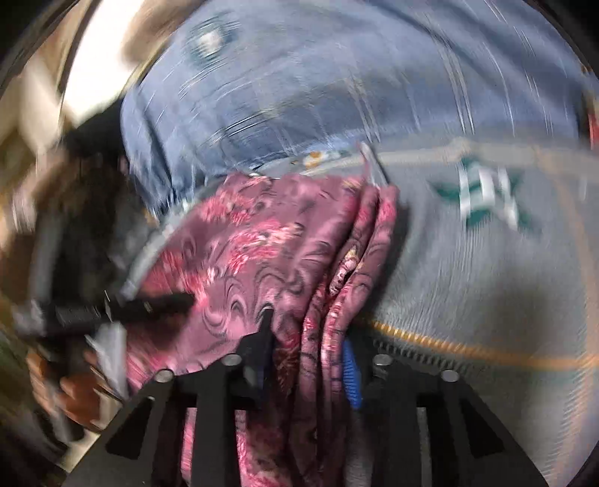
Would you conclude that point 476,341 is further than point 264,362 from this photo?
Yes

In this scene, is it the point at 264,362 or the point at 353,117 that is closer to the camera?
the point at 264,362

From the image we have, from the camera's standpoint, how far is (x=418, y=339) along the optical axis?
133 mm

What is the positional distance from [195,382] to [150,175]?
2.051 feet

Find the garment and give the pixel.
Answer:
(243, 240)

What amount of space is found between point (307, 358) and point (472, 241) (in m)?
0.161

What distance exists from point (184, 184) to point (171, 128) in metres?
0.145

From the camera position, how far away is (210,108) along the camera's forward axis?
1.104ft

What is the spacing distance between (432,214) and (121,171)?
2.716ft

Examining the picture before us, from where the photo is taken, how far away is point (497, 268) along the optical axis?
0.420 ft

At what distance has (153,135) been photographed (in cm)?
44.8

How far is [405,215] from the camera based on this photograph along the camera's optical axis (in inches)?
7.94

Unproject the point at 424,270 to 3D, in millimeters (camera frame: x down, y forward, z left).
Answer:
(12, 161, -95)

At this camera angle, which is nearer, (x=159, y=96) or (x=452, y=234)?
(x=452, y=234)

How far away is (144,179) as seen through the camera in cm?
51.0

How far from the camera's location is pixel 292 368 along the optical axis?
0.315 ft

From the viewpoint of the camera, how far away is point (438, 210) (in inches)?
7.41

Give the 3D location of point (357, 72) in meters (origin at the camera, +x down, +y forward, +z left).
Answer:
(-0.233, 0.221, -0.070)
